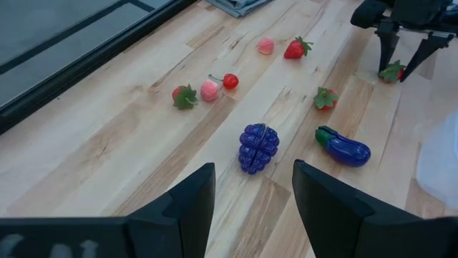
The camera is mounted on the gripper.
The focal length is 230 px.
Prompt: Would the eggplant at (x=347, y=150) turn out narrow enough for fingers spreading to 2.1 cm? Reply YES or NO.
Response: NO

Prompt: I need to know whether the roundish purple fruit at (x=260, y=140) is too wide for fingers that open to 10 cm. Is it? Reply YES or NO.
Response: NO

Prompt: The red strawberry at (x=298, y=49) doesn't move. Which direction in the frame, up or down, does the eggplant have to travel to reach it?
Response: up

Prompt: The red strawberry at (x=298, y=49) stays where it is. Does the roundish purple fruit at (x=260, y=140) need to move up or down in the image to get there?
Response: up

